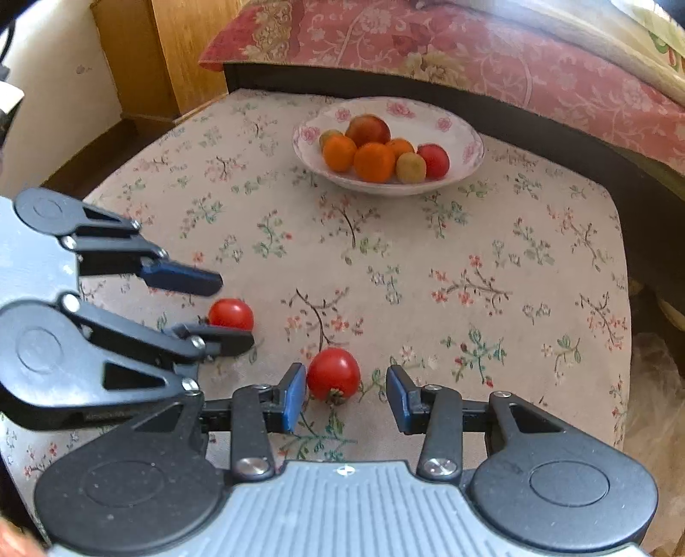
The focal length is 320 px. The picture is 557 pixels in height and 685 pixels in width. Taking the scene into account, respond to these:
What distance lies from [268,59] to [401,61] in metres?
0.204

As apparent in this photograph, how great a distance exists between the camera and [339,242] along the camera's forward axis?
238 mm

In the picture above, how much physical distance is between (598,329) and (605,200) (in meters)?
0.184

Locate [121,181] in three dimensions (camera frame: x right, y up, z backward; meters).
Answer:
(-0.280, 0.145, -0.309)

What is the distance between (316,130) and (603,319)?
0.316m

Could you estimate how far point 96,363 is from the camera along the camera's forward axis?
83 mm

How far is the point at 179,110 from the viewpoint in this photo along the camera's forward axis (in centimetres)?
68.6

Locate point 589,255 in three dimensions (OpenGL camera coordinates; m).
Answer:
(0.215, 0.037, -0.218)

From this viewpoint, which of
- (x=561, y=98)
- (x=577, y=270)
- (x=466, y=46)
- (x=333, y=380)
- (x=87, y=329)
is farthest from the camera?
(x=466, y=46)

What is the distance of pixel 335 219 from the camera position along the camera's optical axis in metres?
0.252

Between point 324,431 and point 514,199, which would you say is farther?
point 514,199

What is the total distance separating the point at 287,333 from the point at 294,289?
0.034 metres

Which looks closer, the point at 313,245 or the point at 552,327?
the point at 552,327

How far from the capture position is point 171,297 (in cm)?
21.5

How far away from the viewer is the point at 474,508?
45 mm

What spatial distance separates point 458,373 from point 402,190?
0.135 metres

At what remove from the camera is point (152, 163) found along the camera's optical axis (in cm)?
32.6

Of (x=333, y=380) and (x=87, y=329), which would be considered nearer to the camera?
(x=87, y=329)

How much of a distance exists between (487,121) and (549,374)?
29.4 centimetres

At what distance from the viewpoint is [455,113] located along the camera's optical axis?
323 millimetres

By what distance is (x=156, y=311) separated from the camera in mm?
209

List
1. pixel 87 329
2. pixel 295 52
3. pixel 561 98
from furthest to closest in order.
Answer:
pixel 295 52, pixel 561 98, pixel 87 329

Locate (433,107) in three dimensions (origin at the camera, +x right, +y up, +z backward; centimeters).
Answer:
(9.9, 21.3, -30.2)
